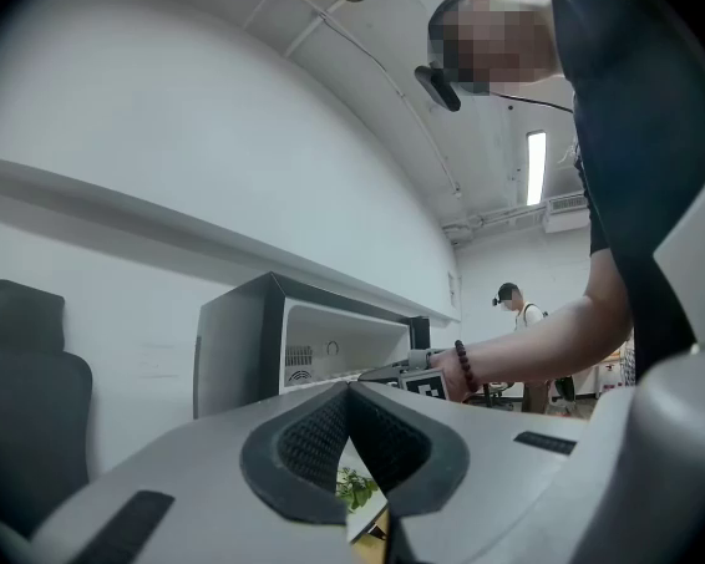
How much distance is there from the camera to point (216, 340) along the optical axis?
0.736 feet

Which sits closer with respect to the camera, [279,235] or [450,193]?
[279,235]

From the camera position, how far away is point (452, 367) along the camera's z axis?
208mm

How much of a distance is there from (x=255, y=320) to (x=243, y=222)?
57.4cm

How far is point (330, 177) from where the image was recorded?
99.8cm

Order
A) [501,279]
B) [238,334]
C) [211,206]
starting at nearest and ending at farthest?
[238,334] → [211,206] → [501,279]

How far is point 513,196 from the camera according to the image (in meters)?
2.237

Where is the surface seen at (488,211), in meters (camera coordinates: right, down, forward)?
(2.246, -1.190, 2.629)

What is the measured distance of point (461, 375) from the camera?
0.200m

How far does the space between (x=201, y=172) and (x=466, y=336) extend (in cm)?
370.5

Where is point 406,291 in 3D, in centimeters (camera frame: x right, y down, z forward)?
(43.1, 7.8, 146.2)

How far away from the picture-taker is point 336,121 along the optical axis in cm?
116.0

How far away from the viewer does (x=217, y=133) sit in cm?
52.3

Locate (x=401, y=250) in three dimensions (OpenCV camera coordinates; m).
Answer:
(0.408, -0.261, 1.528)

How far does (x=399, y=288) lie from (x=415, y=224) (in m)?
0.930

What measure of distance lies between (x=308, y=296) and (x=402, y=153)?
221.9 cm

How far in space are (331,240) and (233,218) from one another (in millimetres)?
470

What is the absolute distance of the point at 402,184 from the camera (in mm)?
1901

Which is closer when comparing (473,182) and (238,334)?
(238,334)

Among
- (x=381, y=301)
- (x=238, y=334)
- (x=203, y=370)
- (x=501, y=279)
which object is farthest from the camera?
(x=501, y=279)

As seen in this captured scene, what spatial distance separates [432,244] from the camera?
2300 mm

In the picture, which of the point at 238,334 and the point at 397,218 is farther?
the point at 397,218

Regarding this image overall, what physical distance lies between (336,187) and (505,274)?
3.317 meters
